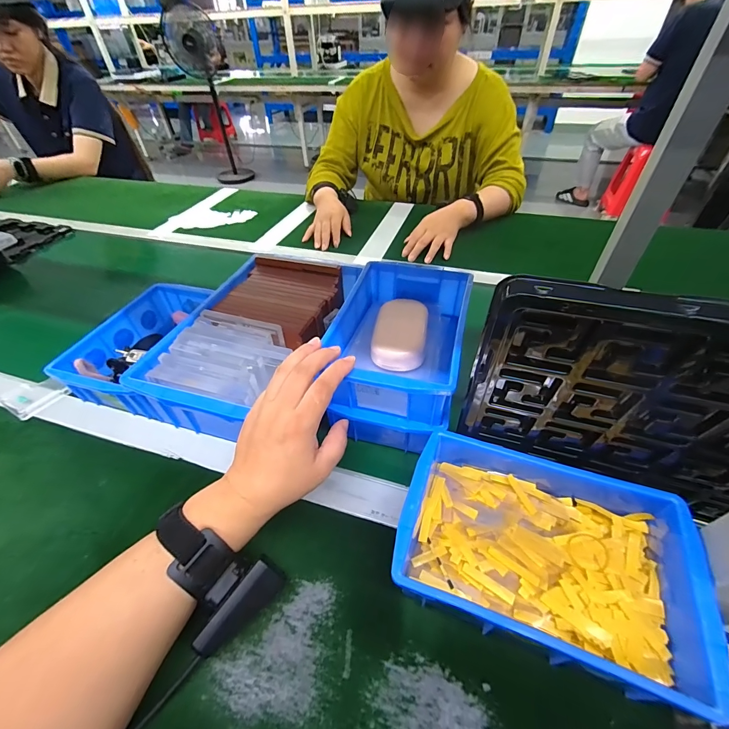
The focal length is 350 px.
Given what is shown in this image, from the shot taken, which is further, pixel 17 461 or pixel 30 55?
pixel 30 55

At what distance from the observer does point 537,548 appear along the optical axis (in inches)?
10.90

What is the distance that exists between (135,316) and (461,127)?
31.47 inches

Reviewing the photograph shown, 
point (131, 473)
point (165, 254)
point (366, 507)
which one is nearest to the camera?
point (366, 507)

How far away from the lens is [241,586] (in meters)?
0.261

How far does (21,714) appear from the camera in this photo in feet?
0.622

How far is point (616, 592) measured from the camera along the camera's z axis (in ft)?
0.823

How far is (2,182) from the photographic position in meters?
1.044

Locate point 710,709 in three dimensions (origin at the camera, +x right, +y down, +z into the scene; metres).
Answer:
(0.190, 0.189, 0.192)

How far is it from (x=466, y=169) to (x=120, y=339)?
83.0 cm

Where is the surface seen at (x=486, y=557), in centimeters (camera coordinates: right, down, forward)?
(9.5, 15.0, 27.3)

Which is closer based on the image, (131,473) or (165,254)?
(131,473)

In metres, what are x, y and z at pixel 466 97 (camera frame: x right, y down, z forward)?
(0.233, -0.607, 0.791)

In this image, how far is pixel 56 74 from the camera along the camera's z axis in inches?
45.77

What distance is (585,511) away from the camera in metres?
0.300

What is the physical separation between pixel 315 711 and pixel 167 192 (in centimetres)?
127.9

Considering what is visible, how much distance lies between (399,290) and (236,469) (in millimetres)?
287

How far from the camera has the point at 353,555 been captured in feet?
1.023

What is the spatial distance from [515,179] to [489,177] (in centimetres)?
5.9

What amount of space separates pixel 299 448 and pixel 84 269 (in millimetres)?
1081

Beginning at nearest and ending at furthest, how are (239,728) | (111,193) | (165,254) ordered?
(239,728), (111,193), (165,254)

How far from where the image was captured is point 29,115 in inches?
48.90

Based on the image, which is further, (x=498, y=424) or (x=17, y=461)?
(x=17, y=461)
